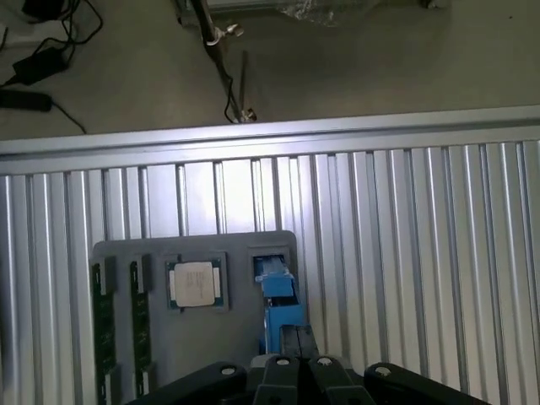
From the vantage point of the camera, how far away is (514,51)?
4.017 feet

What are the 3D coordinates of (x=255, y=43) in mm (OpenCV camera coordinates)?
(-52, -596, 1208)

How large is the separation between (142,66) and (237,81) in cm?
35.1

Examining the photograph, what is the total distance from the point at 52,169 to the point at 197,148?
0.499ft

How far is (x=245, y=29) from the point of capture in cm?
121.2

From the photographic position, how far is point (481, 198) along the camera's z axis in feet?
1.139

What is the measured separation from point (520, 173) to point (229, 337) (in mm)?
351

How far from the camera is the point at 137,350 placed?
0.310 metres

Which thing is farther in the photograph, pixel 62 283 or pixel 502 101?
pixel 502 101

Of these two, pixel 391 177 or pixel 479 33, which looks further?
pixel 479 33

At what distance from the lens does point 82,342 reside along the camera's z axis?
1.106 ft

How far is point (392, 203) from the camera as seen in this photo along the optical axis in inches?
13.66

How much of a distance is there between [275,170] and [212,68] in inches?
39.06

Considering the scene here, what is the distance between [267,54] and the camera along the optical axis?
1.206 meters

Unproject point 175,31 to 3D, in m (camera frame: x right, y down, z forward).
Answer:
(-0.342, -0.639, 1.204)

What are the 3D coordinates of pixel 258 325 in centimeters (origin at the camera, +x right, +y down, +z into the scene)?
(-1.1, 11.9, 33.2)

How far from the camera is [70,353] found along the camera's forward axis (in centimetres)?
33.7

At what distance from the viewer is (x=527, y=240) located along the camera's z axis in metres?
0.347

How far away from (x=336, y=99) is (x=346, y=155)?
92.8 centimetres

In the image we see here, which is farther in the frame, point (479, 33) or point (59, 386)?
point (479, 33)

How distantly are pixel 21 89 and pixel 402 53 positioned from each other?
4.562 feet
